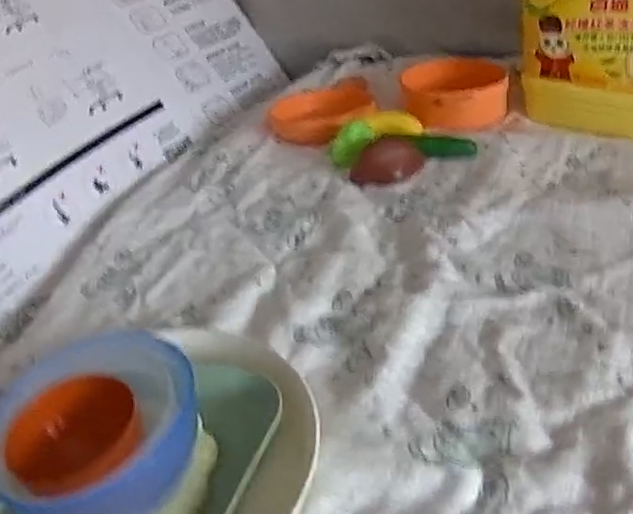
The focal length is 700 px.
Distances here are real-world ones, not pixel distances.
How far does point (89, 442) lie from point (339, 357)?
13.4 centimetres

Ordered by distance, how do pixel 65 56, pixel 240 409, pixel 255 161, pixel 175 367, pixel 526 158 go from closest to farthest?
pixel 175 367 < pixel 240 409 < pixel 526 158 < pixel 255 161 < pixel 65 56

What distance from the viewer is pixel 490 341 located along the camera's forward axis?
348mm

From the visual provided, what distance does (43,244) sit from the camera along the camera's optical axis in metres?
0.546

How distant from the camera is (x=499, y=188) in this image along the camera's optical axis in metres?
0.473

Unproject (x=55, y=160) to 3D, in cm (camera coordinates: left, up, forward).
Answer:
(22.9, 9.2, 58.4)

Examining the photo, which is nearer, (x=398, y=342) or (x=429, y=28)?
(x=398, y=342)

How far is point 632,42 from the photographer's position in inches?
18.85

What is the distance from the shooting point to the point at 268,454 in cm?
28.9

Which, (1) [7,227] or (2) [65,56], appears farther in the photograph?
(2) [65,56]

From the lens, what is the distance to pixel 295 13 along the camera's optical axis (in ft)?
2.660

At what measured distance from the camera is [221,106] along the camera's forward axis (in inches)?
29.37

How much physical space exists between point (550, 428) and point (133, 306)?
0.274 meters

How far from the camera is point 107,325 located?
17.07 inches

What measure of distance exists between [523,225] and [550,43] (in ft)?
0.602

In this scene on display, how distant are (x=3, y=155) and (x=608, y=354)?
1.622 ft

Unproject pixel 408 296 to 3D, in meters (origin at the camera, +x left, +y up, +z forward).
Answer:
(-0.051, -0.022, 0.385)

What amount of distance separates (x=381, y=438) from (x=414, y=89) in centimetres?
34.3

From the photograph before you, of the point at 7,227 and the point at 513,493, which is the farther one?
the point at 7,227

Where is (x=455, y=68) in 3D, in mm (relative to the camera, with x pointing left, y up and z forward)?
(-122, 176, 615)

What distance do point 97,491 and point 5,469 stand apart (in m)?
0.060

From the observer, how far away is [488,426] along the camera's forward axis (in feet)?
0.981

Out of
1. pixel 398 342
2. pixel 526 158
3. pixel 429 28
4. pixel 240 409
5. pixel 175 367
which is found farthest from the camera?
pixel 429 28
